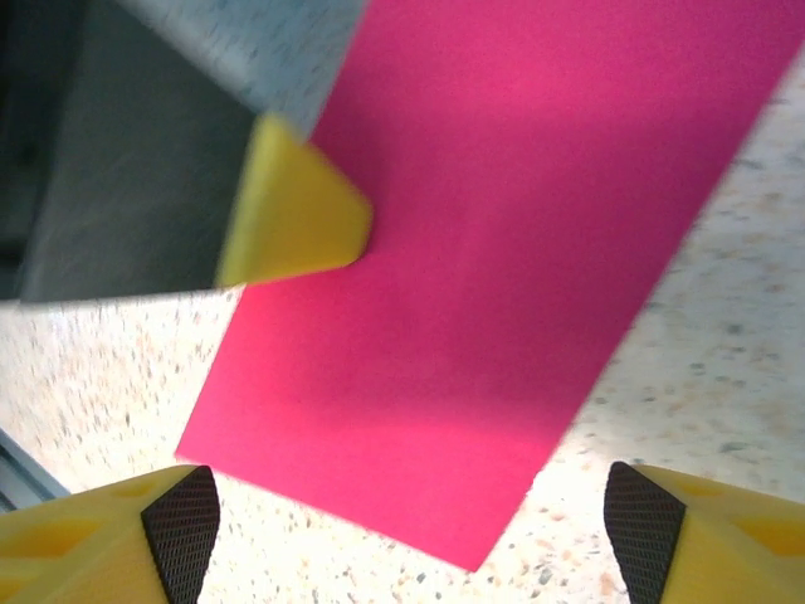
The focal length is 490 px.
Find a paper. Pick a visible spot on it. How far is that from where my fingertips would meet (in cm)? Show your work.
Where the fingertips would meet: pixel (411, 490), depth ≈ 9.3 cm
Paper: pixel (537, 147), depth ≈ 13.3 cm
Ahead = object depth − fingertip depth = 13.3 − 9.3 = 4.0 cm
Right of the fingertips ≈ 3.5 cm
Down from the fingertips ≈ -7.8 cm
Distance = √(ahead² + right² + down²) = √(4.0² + 3.5² + (-7.8)²) = 9.4 cm
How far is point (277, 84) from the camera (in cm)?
18.2
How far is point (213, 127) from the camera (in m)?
0.090
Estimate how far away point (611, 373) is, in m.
0.128
